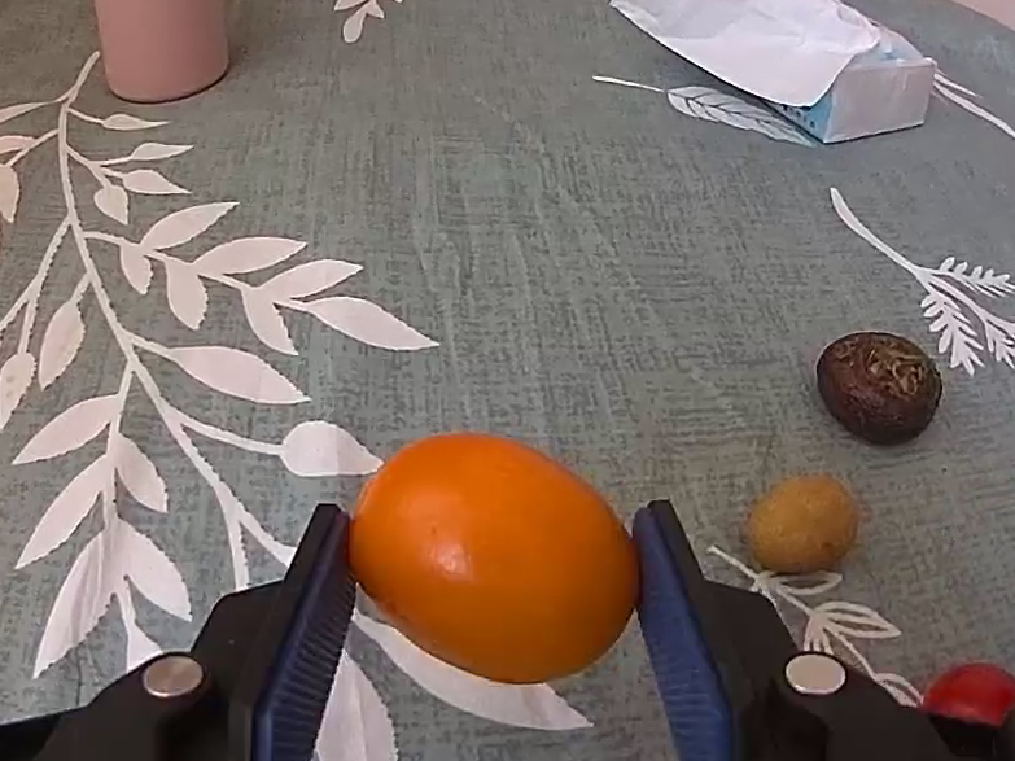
What's the grasp width for the orange-yellow fruit at (484, 549), in centimetres? Format: JSON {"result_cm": 4}
Estimate the distance between the camera and the orange-yellow fruit at (484, 549). Report lengths in centimetres. Format: JSON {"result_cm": 10}
